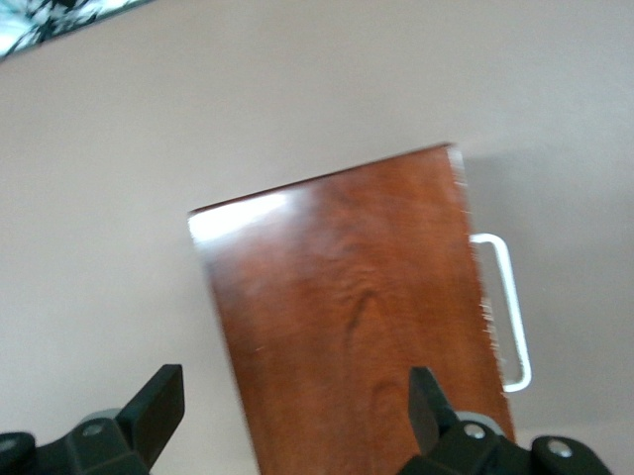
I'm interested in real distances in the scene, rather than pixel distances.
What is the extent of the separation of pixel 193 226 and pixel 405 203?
0.680ft

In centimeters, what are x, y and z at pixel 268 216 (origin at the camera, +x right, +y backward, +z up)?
(-4.9, -36.7, 2.4)

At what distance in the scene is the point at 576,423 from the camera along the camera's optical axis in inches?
20.99

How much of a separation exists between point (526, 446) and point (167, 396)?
0.577 metres

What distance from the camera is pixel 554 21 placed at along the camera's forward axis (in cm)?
48.5

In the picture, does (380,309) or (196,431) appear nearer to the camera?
(380,309)

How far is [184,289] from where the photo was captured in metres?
0.634

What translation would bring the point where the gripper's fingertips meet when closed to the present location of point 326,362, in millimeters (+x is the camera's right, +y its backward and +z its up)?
(16, -207, -55)

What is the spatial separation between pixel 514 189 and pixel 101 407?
2.561ft

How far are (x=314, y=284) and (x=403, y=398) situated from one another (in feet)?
0.447

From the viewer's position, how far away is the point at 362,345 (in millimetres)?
363

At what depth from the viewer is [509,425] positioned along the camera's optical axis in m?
0.345

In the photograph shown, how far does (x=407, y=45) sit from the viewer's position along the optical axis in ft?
1.713

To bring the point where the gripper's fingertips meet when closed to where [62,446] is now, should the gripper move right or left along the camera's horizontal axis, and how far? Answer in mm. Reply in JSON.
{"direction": "left", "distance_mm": 58}

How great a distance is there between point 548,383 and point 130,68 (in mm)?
789

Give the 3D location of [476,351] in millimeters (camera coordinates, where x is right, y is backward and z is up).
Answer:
(141, -343, -99)

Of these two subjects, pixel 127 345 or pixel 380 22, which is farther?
pixel 127 345

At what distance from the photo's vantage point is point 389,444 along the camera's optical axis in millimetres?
368

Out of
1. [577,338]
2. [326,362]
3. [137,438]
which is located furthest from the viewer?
[577,338]

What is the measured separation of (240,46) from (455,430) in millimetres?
598

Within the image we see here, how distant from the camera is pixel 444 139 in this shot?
526 mm

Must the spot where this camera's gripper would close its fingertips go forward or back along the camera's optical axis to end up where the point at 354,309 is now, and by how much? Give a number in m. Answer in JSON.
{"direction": "forward", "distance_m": 0.196}

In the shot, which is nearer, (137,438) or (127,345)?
(137,438)

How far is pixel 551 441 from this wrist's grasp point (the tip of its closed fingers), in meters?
0.097

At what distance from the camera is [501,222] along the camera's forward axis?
52.4 centimetres

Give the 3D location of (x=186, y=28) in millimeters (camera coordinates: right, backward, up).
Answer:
(-204, -582, 327)

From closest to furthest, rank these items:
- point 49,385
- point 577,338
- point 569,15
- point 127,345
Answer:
point 569,15 → point 577,338 → point 127,345 → point 49,385
